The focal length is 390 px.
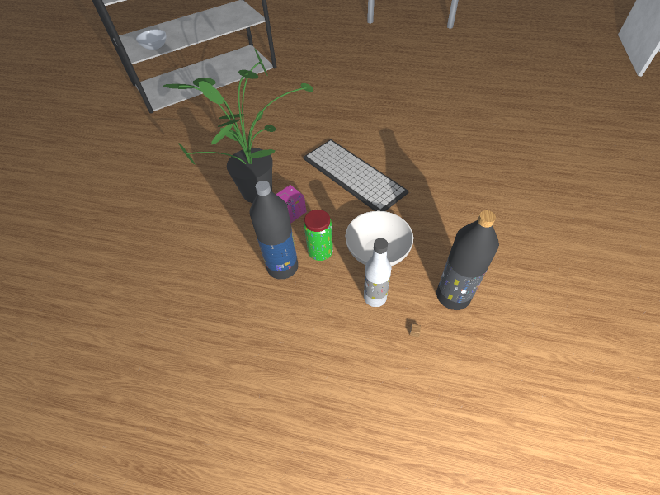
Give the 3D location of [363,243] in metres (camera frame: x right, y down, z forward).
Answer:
(0.095, -0.011, 1.117)

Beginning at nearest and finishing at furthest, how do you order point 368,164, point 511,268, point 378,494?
point 378,494 < point 511,268 < point 368,164

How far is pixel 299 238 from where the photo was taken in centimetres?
114.6

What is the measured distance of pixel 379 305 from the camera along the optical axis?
1001mm

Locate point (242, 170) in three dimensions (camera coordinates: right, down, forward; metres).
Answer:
(-0.257, -0.225, 1.147)

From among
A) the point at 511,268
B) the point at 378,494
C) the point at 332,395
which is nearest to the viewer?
the point at 378,494

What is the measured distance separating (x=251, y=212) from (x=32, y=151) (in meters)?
1.09

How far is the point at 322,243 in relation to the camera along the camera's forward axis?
1.03 m

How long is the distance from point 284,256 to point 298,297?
0.12m

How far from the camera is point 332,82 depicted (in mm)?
1621

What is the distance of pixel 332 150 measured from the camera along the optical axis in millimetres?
1342

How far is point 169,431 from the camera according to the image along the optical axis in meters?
0.85

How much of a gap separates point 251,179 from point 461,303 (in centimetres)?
66.1

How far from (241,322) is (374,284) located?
0.35m

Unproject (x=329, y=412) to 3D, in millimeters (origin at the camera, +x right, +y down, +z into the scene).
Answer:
(-1, 361, 857)

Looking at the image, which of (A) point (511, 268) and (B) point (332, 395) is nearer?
(B) point (332, 395)

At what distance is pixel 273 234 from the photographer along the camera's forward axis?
35.72 inches

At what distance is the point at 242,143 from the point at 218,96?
0.18 meters

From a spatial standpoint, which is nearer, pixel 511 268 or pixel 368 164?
pixel 511 268

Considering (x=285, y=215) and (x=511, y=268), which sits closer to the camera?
(x=285, y=215)

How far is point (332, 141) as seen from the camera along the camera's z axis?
4.497 ft

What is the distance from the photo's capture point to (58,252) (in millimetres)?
1150

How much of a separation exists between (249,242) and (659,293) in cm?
108.7
